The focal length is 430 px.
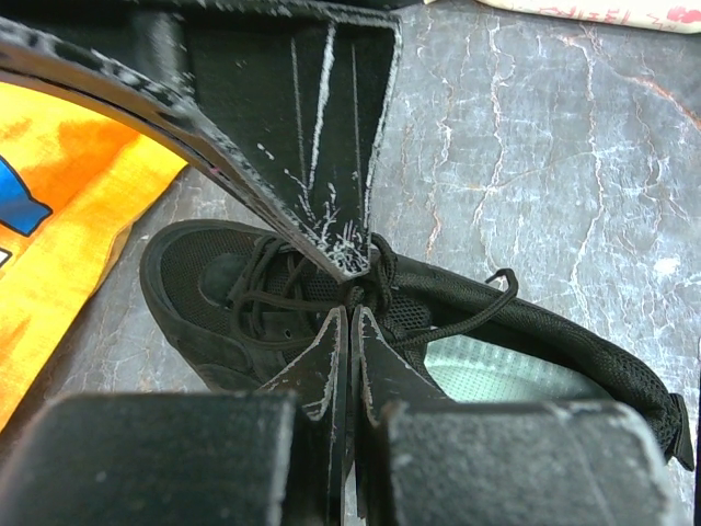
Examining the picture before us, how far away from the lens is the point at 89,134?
0.29 metres

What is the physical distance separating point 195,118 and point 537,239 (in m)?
0.25

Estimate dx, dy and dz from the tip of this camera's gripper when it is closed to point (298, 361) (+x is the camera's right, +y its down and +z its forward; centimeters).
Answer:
(-1.2, 0.4, -5.1)

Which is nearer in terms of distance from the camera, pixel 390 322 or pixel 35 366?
pixel 390 322

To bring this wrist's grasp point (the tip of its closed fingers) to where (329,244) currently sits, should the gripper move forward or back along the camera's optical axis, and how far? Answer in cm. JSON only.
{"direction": "back", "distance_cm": 1.8}

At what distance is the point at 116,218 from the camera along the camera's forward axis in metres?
0.31

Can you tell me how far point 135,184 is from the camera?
1.054 ft

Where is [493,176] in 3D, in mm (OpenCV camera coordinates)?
(99, -63, 310)

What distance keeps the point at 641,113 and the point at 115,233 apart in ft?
1.29

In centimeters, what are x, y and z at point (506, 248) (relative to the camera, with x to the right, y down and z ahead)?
(9.9, -1.1, 28.5)

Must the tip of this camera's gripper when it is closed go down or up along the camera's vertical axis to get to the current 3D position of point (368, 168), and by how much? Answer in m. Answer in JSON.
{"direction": "up", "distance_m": 0.049}

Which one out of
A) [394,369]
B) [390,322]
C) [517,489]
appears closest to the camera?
[517,489]

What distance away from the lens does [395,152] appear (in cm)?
32.9

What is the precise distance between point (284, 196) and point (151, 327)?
0.22 metres

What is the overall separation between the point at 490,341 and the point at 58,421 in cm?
19.9

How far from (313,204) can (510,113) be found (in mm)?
266

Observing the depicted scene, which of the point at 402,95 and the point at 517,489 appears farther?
the point at 402,95

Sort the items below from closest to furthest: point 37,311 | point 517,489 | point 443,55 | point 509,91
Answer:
point 517,489
point 37,311
point 509,91
point 443,55

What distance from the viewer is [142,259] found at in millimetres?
247

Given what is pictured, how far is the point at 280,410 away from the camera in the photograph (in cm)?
3.4

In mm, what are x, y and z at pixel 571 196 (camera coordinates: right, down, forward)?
(148, -47, 295)

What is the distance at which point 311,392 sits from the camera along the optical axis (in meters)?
0.08

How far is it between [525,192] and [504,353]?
140 millimetres

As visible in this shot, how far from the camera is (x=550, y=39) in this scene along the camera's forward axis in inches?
14.19

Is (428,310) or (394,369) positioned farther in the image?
(428,310)

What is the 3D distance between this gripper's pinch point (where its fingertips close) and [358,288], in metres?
0.02

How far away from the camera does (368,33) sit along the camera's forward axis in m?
0.11
